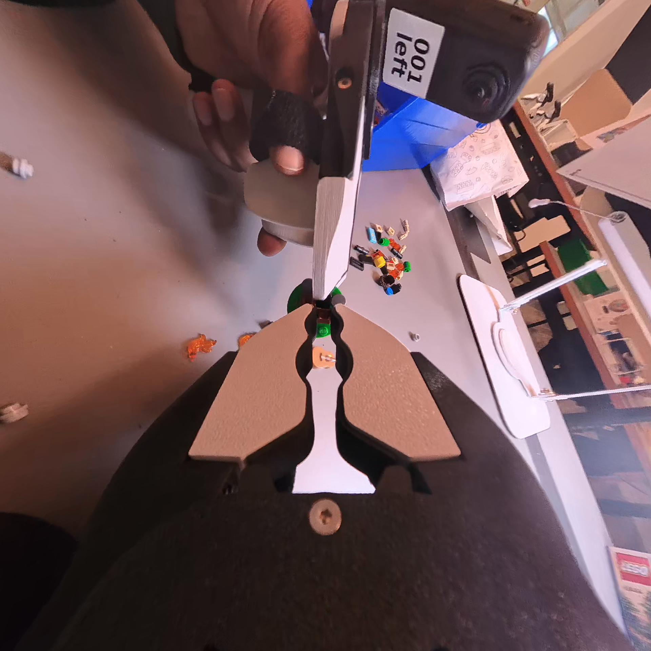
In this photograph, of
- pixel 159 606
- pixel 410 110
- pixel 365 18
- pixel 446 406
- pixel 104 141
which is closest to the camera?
pixel 159 606

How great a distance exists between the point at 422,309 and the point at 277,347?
24.0cm

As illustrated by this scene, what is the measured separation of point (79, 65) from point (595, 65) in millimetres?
5866

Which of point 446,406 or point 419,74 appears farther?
point 419,74

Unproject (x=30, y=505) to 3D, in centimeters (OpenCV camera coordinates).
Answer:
(-10.0, 6.1, 9.2)

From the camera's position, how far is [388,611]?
0.04 metres

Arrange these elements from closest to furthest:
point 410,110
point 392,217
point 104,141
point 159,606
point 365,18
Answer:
point 159,606 < point 365,18 < point 104,141 < point 410,110 < point 392,217

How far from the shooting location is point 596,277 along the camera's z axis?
1.46 meters

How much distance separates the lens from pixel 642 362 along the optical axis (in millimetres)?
1212

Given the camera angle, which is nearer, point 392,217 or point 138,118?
point 138,118

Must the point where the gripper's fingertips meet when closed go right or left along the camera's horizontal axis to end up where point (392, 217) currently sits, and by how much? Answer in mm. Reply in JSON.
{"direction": "right", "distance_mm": 82}

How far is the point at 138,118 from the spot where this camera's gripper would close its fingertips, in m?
0.17

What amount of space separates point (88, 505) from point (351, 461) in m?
0.10

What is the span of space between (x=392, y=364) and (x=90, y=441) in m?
0.12

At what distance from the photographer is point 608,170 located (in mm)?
269

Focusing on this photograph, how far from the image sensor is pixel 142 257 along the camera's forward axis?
0.464ft

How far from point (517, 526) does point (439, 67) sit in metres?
0.21

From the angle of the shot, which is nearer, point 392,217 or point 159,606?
point 159,606

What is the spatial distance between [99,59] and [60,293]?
156 mm

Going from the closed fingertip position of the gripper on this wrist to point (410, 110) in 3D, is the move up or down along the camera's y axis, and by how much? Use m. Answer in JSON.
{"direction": "up", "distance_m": 0.172}

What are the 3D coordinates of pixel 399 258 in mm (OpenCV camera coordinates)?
(84, -76, 307)

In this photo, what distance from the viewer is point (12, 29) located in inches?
5.51

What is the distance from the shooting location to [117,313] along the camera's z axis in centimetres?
12.6

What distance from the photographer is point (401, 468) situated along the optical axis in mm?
60

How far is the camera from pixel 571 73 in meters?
3.58

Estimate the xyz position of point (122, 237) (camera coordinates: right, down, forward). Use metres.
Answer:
(-0.103, -0.045, 0.139)

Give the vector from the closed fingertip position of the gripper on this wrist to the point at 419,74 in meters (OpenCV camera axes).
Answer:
(0.056, -0.140, 0.017)
